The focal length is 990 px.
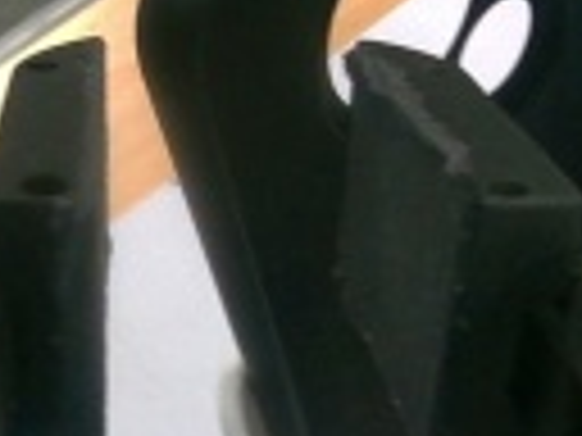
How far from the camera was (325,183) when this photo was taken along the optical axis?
12.0cm

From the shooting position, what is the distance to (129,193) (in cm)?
31.7

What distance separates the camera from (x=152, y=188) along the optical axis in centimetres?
31.6

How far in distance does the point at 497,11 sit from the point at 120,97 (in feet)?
0.42

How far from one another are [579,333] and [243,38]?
47mm

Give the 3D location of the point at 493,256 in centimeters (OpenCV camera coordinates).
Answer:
(1.7, 0.3, 8.6)

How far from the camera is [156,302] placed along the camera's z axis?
0.27 m

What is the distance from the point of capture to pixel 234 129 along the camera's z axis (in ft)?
0.36

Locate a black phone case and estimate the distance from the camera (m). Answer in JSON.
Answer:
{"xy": [406, 11], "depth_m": 0.323}

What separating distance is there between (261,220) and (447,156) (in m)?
0.03

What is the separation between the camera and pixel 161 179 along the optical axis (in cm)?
31.8

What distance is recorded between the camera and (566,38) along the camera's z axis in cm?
15.7

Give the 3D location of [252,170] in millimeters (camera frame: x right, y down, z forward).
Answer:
(-5, -5, 109)

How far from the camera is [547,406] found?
3.34 inches
